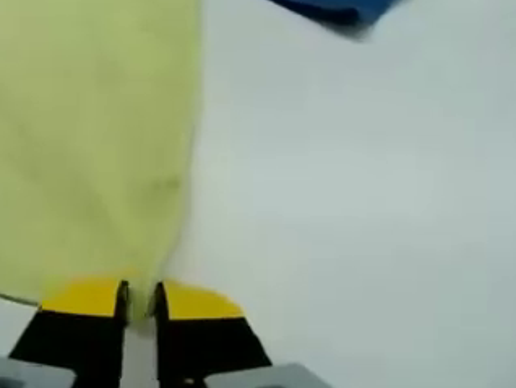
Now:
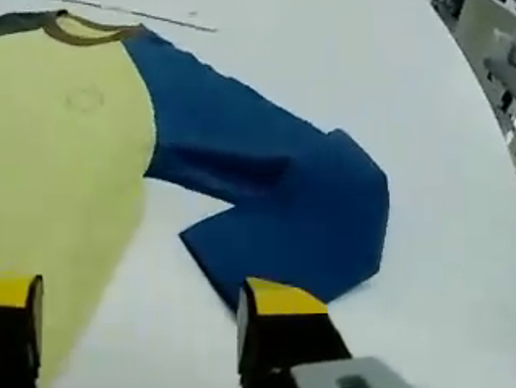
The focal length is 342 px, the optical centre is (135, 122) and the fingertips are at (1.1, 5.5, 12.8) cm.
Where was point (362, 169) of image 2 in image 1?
out of view
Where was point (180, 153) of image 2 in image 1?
out of view
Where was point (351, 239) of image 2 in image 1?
out of view
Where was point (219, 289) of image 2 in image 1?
[297, 9]
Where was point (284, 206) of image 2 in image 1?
out of view
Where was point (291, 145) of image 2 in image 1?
out of view
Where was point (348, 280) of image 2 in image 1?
out of view
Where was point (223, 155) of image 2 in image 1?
out of view
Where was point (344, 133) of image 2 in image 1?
out of view
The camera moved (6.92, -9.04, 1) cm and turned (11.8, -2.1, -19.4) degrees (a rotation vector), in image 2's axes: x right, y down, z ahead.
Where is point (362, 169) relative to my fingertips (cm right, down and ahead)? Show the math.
Match in image 1: out of view, so can't triangulate
Depth by eye: about 19.5 cm
Right of the camera: about 15.5 cm
Down from the camera: about 3.2 cm
From the fingertips = (right, down, depth) - fingertips = (15.5, 3.2, 19.5) - (1.1, 5.5, 12.8) = (14.4, -2.3, 6.7) cm
Would closing now pinch that exact spot? no
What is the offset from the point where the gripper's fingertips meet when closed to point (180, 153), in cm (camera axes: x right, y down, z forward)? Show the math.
Match in image 1: out of view, so can't triangulate
Depth by eye: about 24.9 cm
Right of the camera = (x - centre x) * depth / focal length = (180 - 135) * 24.9 / 342 = 3.3 cm
Down from the camera = (y - centre y) * depth / focal length = (153 - 122) * 24.9 / 342 = 2.3 cm
From the fingertips = (right, down, depth) - fingertips = (3.3, 2.3, 24.9) - (1.1, 5.5, 12.8) = (2.2, -3.2, 12.1) cm
Would closing now pinch that exact spot? no
